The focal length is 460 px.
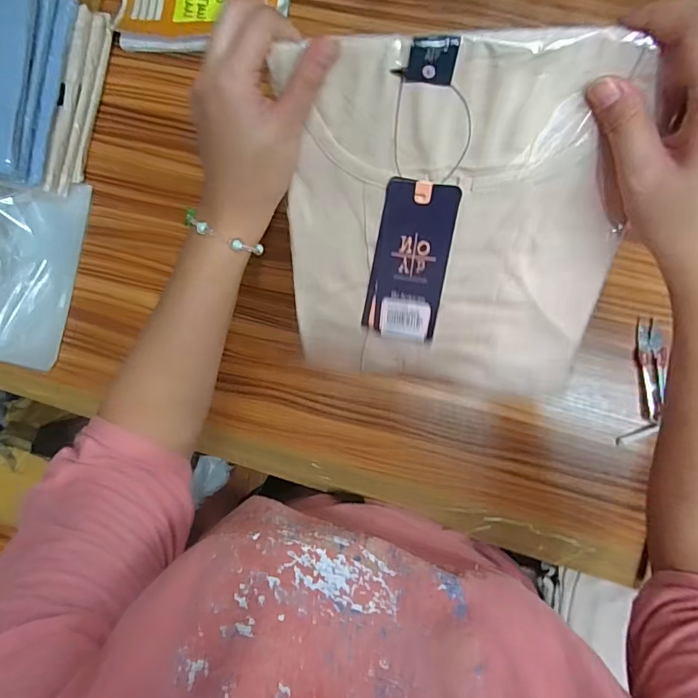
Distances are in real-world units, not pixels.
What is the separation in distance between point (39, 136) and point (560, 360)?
560 millimetres

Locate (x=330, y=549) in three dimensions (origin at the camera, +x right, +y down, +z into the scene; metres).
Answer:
(-0.012, 0.122, 0.282)

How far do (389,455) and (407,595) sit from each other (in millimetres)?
246

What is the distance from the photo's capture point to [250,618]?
21.7 centimetres

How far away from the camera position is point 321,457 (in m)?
0.516

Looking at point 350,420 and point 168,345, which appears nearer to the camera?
point 168,345

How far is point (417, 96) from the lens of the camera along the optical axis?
0.257m

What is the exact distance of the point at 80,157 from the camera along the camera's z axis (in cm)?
53.0

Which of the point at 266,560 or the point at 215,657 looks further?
the point at 266,560

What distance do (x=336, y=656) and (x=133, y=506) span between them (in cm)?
15.3

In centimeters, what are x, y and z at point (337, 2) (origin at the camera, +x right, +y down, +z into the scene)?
(-1.5, -40.2, 53.0)

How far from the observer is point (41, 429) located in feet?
1.880

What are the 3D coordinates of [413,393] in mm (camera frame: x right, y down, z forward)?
(69, 49, 519)

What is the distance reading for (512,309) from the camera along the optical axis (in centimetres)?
32.5

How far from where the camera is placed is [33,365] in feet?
1.793

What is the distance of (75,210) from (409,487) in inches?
20.21

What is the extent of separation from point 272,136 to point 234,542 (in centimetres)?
23.6

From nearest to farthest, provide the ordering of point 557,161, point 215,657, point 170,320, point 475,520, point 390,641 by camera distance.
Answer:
1. point 215,657
2. point 390,641
3. point 557,161
4. point 170,320
5. point 475,520

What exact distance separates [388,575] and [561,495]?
295mm

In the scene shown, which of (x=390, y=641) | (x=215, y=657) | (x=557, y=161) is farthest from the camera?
(x=557, y=161)

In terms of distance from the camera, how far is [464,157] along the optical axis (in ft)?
0.894

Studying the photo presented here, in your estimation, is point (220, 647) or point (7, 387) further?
point (7, 387)

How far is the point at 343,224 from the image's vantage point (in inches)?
12.20
